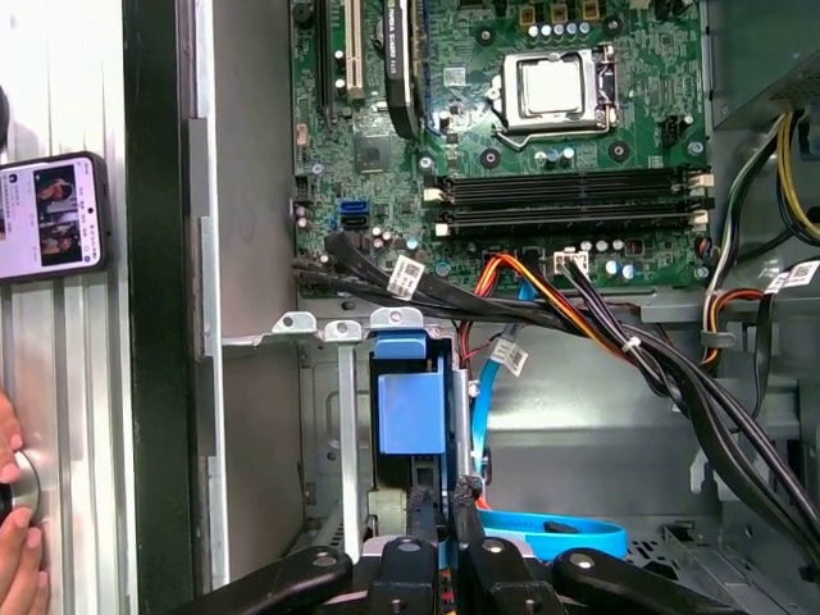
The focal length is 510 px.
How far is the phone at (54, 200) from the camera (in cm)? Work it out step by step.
Physical size ≈ 7.9 cm
Edge pixels: (54, 156), (54, 277)
Size in the image = 277 - 156 = 121 px
Distance from the camera = focal length * physical size / size in the image = 510 * 7.9 / 121 = 33.3 cm
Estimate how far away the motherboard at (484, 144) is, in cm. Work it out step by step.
Physical size ≈ 24.1 cm
Edge pixels: (295, 144), (706, 144)
Size in the image = 706 - 295 = 411 px
Distance from the camera = focal length * physical size / size in the image = 510 * 24.1 / 411 = 29.9 cm
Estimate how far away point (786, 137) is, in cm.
27.1
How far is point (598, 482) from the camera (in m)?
0.312
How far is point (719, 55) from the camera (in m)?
0.291
